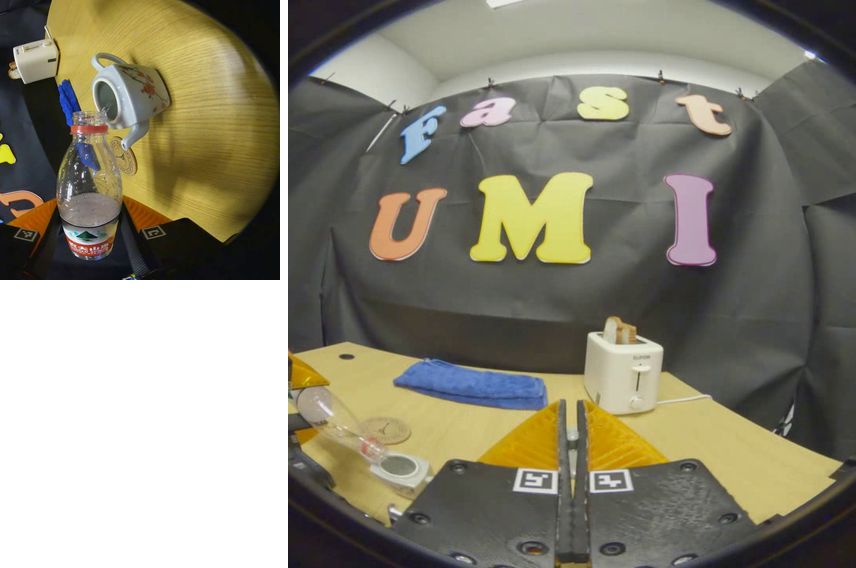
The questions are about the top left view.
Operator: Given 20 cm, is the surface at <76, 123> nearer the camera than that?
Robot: Yes.
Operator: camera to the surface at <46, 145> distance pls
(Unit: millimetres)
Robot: About 449 mm.
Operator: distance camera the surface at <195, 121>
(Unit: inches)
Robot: About 5.2 in.
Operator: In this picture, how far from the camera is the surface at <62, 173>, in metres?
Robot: About 0.083 m.
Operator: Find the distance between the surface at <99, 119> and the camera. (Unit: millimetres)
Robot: About 91 mm.
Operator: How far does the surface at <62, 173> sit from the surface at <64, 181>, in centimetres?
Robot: About 0.7 cm.
